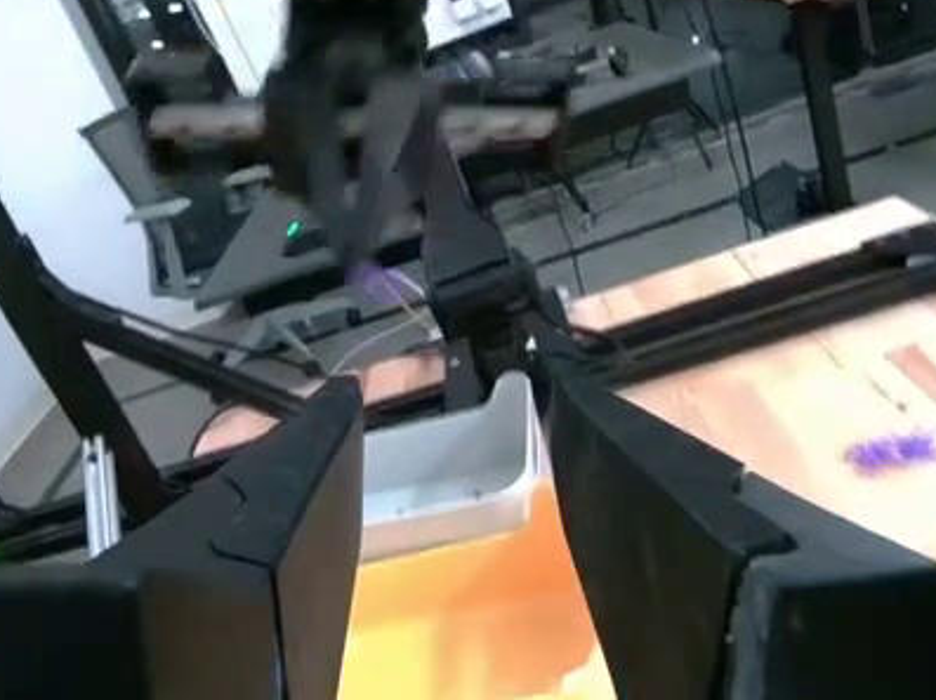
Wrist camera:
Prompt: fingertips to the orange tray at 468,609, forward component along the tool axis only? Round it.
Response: 28 cm

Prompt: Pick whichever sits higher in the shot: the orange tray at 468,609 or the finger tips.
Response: the finger tips

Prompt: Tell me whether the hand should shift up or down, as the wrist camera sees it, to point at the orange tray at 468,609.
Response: down

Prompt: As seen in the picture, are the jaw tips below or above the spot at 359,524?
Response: above

